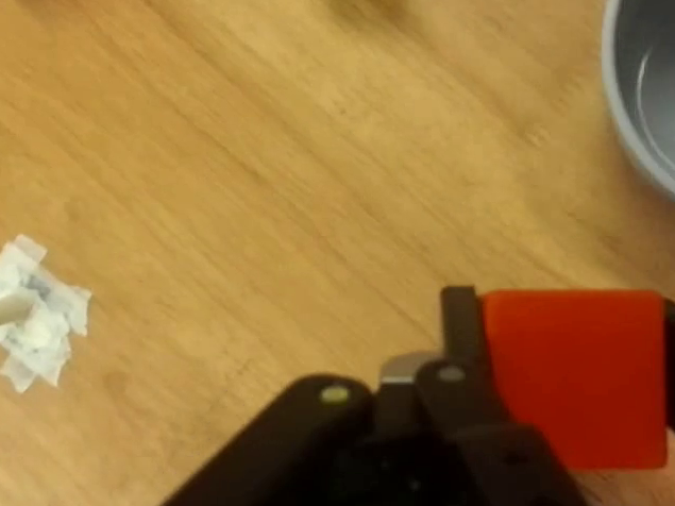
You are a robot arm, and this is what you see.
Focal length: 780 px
distance from camera to the spot at pixel (415, 233) ... 24.8 cm
the red-orange block located at (585, 383) distance from lens ... 13.6 cm
the spot at pixel (574, 351) observed depth ... 13.7 cm
the spot at pixel (140, 308) distance from viewpoint ... 27.3 cm
farthest of the spot at pixel (304, 385) and the spot at pixel (303, 65) ... the spot at pixel (303, 65)
distance the spot at pixel (334, 490) to the red-orange block located at (585, 383) ... 5.1 cm
